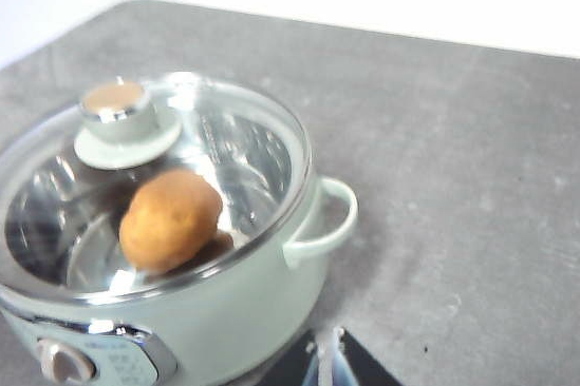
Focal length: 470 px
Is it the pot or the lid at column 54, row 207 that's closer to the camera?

pot

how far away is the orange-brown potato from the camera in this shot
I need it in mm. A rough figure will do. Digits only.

353

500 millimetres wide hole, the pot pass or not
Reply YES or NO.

YES

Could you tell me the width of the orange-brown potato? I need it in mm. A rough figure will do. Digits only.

86

